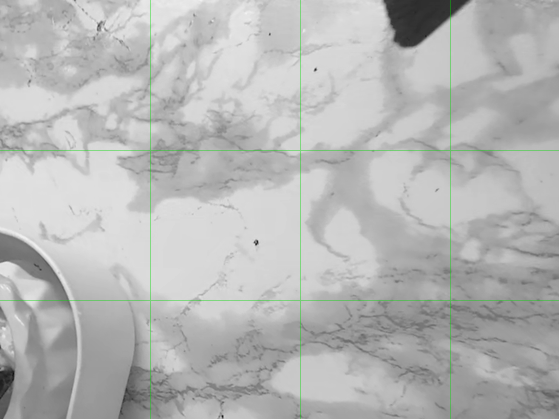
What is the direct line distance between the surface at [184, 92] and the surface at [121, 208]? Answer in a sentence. The distance is about 68 millimetres.
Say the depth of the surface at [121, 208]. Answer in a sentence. That's 274 millimetres.
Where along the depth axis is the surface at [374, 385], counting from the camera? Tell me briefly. Looks like 238 millimetres.
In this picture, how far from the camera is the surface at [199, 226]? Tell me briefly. Close to 264 millimetres.
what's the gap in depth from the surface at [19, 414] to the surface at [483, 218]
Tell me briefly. 64 millimetres farther.
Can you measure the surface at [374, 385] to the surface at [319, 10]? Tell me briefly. roughly 169 millimetres
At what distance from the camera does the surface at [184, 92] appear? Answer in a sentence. It's roughly 276 millimetres from the lens.
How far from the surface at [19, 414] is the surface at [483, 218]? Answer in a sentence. I'd say 212 millimetres.
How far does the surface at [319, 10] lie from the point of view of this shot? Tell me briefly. About 268 millimetres.
